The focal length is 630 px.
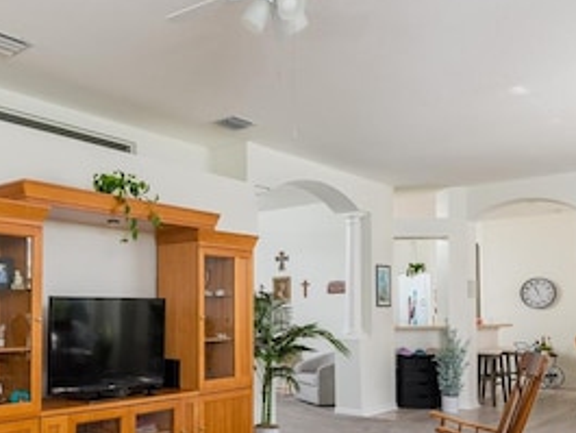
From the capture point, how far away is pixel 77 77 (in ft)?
14.3

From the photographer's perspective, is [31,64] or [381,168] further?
[381,168]

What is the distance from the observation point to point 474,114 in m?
5.76

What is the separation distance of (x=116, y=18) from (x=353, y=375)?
5398 mm

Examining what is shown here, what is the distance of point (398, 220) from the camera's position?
898cm

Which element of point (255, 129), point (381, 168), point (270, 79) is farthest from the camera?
point (381, 168)

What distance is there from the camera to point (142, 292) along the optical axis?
190 inches

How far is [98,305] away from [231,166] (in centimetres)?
257

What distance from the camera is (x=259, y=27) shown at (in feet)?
9.69

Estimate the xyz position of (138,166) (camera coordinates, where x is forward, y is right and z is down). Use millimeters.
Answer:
(4815, -1167, -385)

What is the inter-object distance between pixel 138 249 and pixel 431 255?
632 cm

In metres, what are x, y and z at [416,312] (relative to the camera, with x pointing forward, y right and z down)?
(10.12, 1.87, 1.51)

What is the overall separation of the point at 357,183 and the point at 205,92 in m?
3.53

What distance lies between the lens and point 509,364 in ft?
32.5

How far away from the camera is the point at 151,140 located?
573cm

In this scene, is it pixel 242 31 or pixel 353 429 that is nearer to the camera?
pixel 242 31

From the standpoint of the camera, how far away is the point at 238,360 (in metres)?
4.99

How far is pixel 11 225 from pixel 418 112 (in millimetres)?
3503

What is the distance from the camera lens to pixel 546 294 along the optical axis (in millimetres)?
11148

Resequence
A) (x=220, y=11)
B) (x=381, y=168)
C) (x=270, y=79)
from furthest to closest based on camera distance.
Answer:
(x=381, y=168) → (x=270, y=79) → (x=220, y=11)

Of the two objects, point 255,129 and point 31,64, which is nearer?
point 31,64

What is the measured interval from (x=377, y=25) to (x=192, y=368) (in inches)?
101

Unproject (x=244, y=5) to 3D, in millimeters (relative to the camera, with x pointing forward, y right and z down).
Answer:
(3491, -260, -1078)
